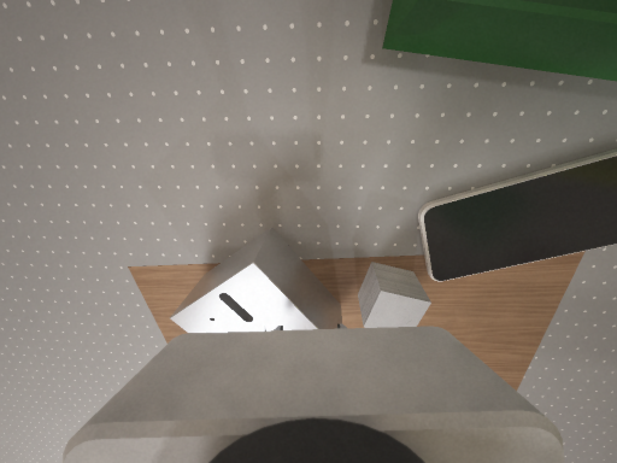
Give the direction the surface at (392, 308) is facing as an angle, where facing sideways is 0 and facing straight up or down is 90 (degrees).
90 degrees
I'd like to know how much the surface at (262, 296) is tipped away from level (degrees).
0 degrees
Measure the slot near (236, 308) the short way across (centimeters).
0.9 cm
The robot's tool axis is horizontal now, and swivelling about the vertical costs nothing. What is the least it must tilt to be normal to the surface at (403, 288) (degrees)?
0 degrees
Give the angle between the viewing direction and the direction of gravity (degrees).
26 degrees
